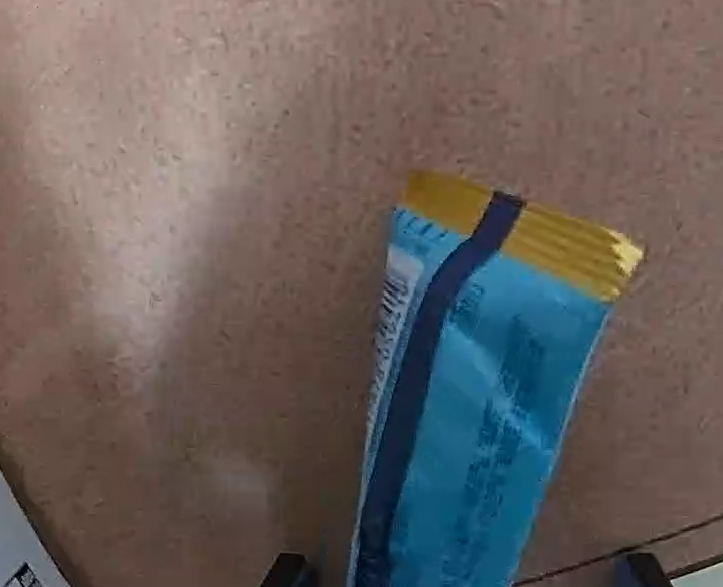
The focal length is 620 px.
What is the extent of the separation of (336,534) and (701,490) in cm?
7.3

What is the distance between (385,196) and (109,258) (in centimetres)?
5.4

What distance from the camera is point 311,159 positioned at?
9.9 cm

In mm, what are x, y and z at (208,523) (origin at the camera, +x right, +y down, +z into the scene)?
(-34, 47, 122)

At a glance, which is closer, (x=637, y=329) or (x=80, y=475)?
(x=637, y=329)

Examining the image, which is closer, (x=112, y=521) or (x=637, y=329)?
(x=637, y=329)

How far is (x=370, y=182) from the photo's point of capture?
99 mm

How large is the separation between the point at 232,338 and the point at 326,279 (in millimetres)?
21

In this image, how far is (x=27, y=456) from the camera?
12.6 cm

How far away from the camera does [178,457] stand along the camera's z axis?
11.9cm

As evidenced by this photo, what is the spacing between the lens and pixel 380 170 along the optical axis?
9.8 centimetres

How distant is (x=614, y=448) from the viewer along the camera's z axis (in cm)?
10.2

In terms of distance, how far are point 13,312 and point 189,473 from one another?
5.2cm

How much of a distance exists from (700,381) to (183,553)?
11.3cm

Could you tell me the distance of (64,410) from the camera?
121mm

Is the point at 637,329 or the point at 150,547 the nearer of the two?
the point at 637,329

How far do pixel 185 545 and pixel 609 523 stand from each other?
3.57 inches

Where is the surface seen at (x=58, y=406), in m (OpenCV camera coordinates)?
(-0.067, 0.022, 0.121)

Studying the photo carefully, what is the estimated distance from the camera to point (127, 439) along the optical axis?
120 mm

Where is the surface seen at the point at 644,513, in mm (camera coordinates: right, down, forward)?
(53, 41, 102)

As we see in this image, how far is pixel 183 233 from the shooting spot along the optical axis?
107 mm
